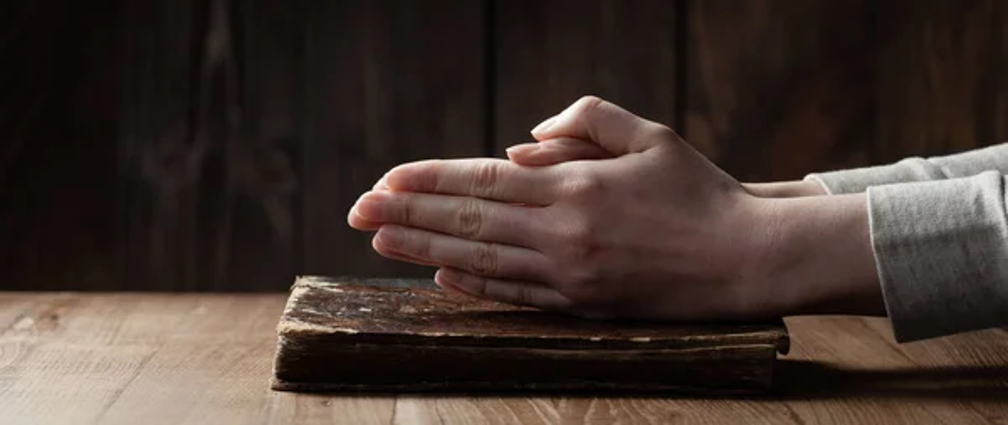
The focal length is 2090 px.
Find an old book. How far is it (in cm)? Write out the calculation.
Pixel: (499, 348)
Edges: (278, 333), (787, 348)
Apparent size = √((787 - 278)² + (348 - 333)²) = 509 px
Real size ≈ 22.5 cm
Distance from the camera = focal length × real size / apparent size = 2090 × 22.5 / 509 = 92.4 cm
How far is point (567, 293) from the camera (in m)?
0.988
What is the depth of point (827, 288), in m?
0.955
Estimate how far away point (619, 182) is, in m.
0.979
